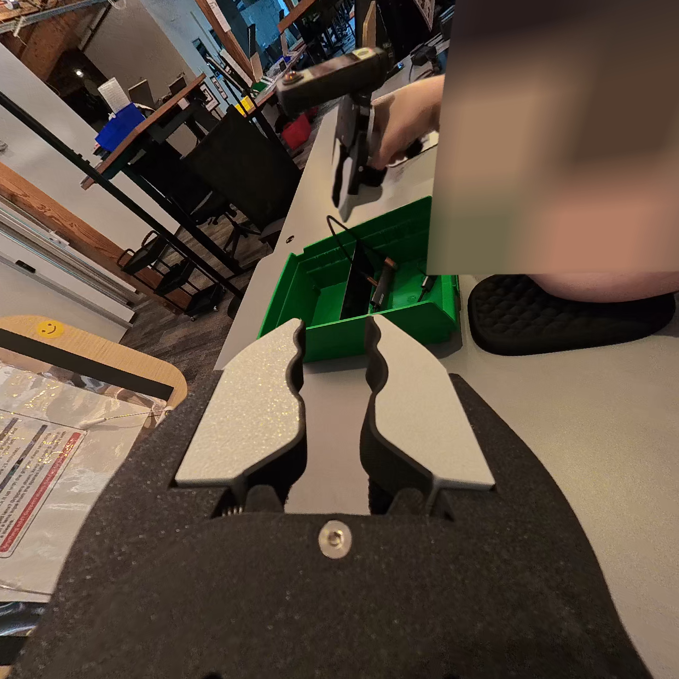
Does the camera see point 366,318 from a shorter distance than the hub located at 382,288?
yes

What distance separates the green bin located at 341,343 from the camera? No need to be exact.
approx. 44 centimeters

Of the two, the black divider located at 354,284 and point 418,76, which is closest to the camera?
the black divider located at 354,284

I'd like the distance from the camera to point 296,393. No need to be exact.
approx. 9 centimeters

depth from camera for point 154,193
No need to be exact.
approx. 216 centimeters

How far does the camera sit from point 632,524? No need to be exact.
approx. 22 centimeters

